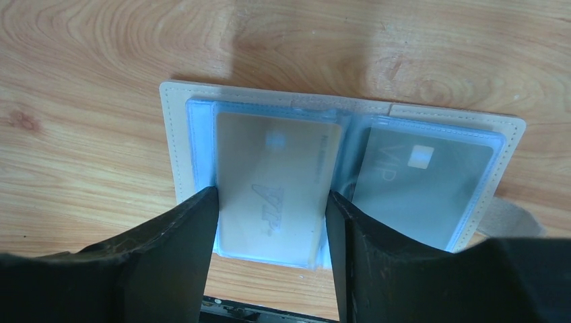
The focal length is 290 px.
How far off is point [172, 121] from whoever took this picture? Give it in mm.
138 mm
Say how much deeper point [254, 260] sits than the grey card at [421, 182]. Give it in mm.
30 mm
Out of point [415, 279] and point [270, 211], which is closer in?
Point [415, 279]
